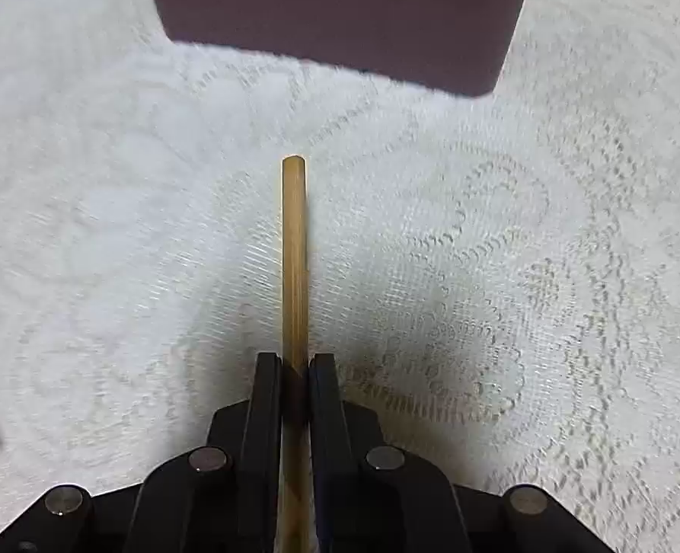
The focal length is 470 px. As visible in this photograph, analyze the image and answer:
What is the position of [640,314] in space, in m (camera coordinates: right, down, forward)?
(0.114, 0.016, 0.152)

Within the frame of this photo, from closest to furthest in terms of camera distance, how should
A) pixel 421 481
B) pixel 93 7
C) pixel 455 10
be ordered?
pixel 421 481 → pixel 455 10 → pixel 93 7

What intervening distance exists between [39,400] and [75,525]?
105 millimetres

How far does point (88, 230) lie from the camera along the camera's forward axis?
168mm

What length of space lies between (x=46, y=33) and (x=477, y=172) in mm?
270

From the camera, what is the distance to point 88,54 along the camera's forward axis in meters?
0.214

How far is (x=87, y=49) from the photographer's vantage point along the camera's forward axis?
0.217 metres

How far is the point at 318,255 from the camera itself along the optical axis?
16.3 centimetres

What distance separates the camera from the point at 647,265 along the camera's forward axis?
0.525 feet

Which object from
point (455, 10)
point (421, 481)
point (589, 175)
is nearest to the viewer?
point (421, 481)

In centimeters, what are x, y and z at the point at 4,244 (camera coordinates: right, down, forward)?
(-14.4, -1.2, 16.5)

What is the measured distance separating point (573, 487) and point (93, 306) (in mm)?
177

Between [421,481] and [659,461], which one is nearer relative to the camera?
[421,481]

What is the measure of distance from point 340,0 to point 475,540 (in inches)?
7.36

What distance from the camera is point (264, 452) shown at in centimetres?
8.2

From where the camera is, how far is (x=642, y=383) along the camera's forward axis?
5.56 inches

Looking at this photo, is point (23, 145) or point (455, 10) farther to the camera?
point (23, 145)

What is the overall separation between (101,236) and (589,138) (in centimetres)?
21.3

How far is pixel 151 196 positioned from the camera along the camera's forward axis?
174mm

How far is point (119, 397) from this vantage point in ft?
0.462

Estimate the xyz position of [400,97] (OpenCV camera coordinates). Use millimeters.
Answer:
(27, -77, 194)

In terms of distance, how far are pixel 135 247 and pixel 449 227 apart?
0.384ft

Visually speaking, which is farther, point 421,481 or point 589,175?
point 589,175
